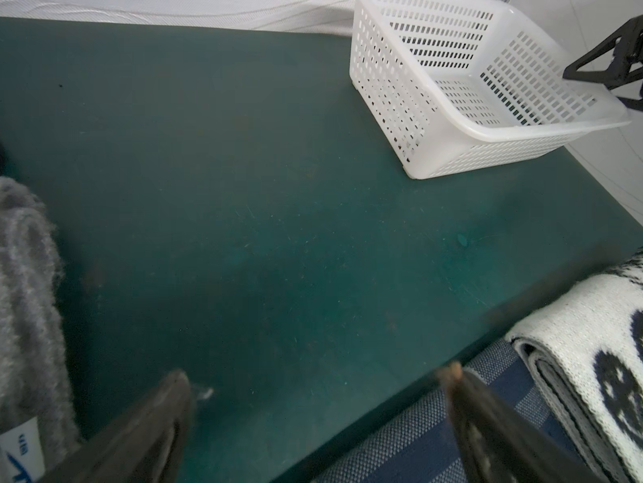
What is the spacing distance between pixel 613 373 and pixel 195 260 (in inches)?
13.59

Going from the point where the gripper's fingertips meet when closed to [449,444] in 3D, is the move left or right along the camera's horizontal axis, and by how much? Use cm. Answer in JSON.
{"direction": "right", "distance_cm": 8.4}

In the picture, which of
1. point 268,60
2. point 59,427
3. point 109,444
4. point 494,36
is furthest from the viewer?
point 494,36

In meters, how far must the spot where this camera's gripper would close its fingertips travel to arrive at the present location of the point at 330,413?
0.111

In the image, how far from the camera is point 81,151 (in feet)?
0.731

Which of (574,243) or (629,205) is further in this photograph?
(629,205)

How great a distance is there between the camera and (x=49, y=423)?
134 mm

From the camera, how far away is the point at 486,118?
0.438 meters

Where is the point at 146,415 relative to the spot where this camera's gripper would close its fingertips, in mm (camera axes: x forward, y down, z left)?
(-21, -4, 49)

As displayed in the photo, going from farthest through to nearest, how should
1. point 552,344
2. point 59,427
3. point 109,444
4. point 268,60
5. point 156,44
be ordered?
point 268,60 > point 156,44 > point 552,344 > point 59,427 > point 109,444

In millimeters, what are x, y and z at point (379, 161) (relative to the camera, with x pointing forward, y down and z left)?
(322, -90, -69)

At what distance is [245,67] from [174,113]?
0.119m

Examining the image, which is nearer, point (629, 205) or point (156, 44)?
point (156, 44)

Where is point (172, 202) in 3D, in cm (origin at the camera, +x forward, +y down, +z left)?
(22.6, -3.1, 12.5)

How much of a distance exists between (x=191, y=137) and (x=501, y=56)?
1.667 feet

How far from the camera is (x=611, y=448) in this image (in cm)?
19.6

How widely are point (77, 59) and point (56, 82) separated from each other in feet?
0.123

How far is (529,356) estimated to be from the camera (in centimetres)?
23.6

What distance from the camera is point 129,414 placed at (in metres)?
0.074

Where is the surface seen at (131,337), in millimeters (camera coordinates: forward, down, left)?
(176, 58, 123)

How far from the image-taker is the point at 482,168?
0.373 metres

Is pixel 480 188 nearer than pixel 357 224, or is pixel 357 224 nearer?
pixel 357 224

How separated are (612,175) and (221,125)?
0.661m

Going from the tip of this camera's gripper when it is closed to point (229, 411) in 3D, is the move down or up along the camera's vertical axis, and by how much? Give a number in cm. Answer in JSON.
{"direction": "down", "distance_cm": 5.2}

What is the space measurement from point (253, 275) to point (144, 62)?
25.9 centimetres

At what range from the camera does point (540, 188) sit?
1.296ft

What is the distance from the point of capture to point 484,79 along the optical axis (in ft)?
1.559
